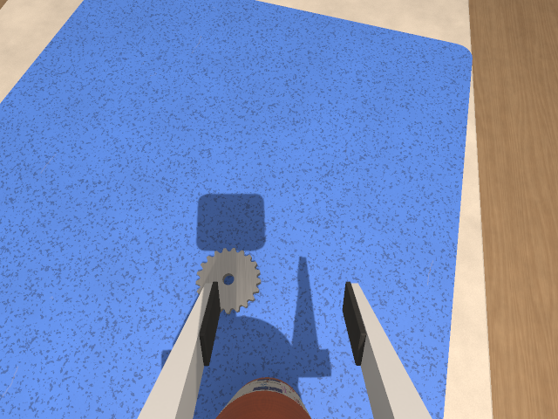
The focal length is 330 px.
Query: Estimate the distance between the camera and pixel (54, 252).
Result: Approx. 10.3 inches.
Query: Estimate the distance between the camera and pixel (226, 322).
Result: Approx. 9.5 inches.
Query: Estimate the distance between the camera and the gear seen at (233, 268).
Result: Approx. 9.8 inches.
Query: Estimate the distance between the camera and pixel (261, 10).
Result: Approx. 14.8 inches.
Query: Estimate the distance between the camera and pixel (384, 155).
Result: Approx. 11.9 inches.
